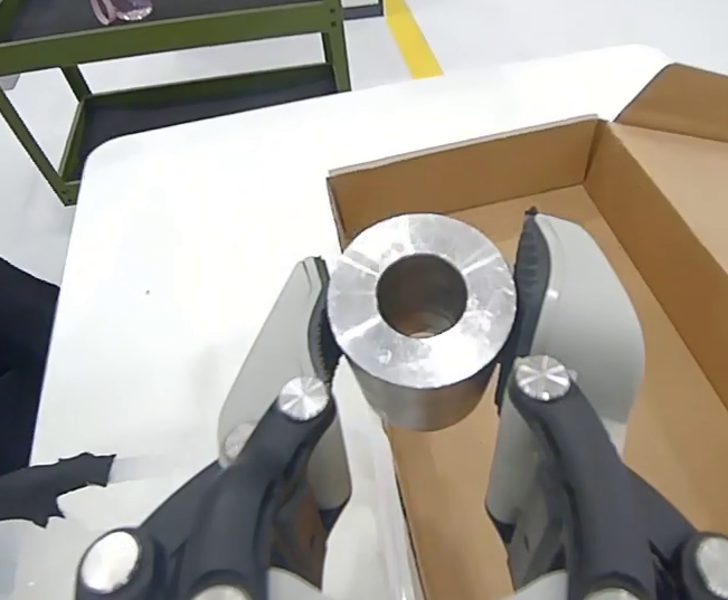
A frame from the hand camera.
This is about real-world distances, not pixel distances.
I'm wondering how far the spot at pixel [520, 194] is from the spot at pixel [580, 475]. I get 369 millimetres.
how far the spot at pixel [327, 115] from the spot at pixel [659, 482] ~414 millimetres
I want to know how far the spot at pixel [327, 115] is from the camera. The camera is 511 millimetres from the spot at pixel [327, 115].
How far off is the spot at pixel [299, 597] from whoever took this picture? I'd say 65 millimetres.
